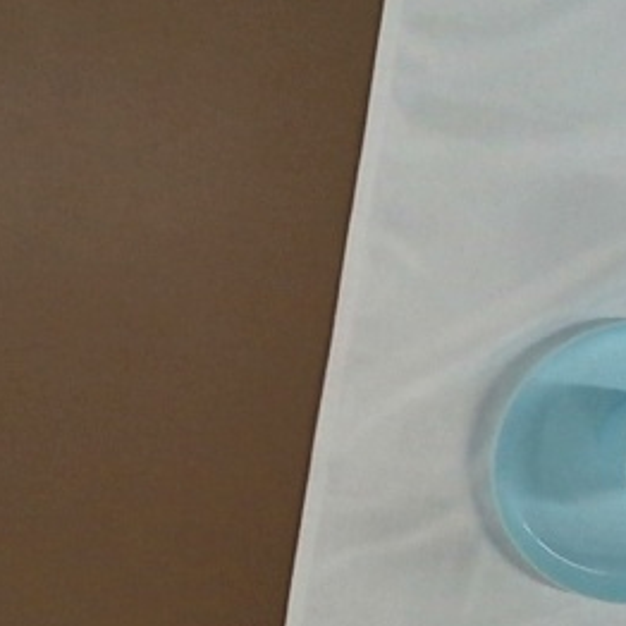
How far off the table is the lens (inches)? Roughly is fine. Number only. 24
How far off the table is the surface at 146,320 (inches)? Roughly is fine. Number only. 0
